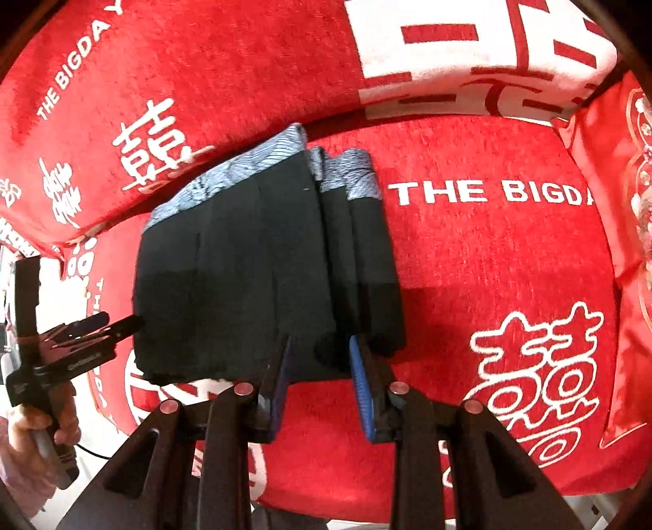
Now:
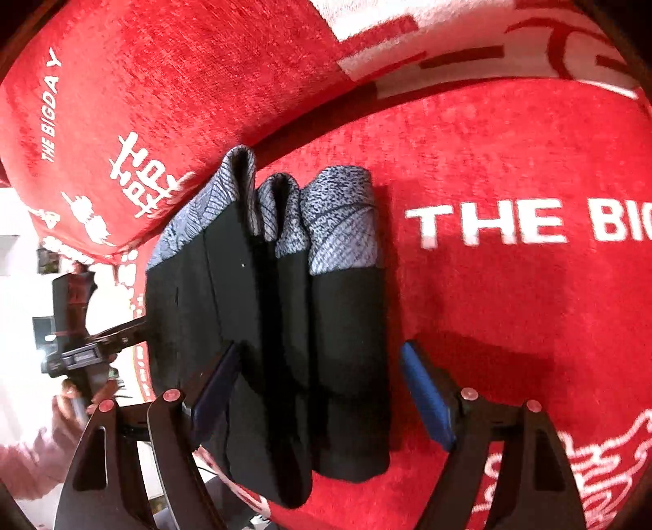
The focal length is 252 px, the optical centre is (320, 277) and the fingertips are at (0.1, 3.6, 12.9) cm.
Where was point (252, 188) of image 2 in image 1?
[308, 150]
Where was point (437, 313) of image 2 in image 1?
[413, 240]
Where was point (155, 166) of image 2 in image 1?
[173, 135]
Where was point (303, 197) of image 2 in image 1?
[336, 162]
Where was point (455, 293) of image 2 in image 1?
[423, 228]
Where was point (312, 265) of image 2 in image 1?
[349, 194]
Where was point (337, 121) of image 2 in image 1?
[336, 130]
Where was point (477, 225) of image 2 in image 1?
[433, 192]
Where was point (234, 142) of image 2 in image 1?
[265, 126]
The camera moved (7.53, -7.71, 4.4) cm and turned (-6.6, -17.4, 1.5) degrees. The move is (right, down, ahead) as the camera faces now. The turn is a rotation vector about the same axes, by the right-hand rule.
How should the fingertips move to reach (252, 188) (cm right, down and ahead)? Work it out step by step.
Match in image 1: (308, 150)
Lens distortion: small
Corrected for the turn = (308, 150) rotated by (6.6, 17.4, -1.5) degrees = (384, 106)
Shift in x = 384 - 252 = 132 px
Pixels from centre = 384 - 320 = 64 px
Depth = (focal length * move right - pixels from centre * move ahead) / shift = (252 * 7.53 - 64 * 4.4) / 132 = (1897.56 - 281.6) / 132 = 1615.96 / 132 = 12.2 cm
Right of the camera: about -3.6 cm
Down from the camera: about -4.7 cm
Offset = (right, down, depth) - fingertips = (-3.6, -4.7, 12.2) - (0.1, 3.6, 12.9) = (-3.7, -8.3, -0.7) cm
Would closing now pinch that exact spot? no
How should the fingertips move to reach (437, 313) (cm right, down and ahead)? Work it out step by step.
Match in image 1: (413, 240)
Lens distortion: small
Corrected for the turn = (413, 240) rotated by (6.6, 17.4, -1.5) degrees = (517, 195)
Shift in y = 195 - 313 = -118 px
Pixels from centre = 195 - 277 = -82 px
Depth = (focal length * move down - pixels from centre * move ahead) / shift = (252 * (-7.71) - (-82) * 4.4) / (-118) = (-1942.92 - (-360.8)) / (-118) = -1582.12 / (-118) = 13.4 cm
Right of the camera: about 6.8 cm
Down from the camera: about 2.1 cm
Offset = (right, down, depth) - fingertips = (6.8, 2.1, 13.4) - (0.1, 3.6, 12.9) = (6.7, -1.5, 0.5) cm
Would closing now pinch that exact spot? no
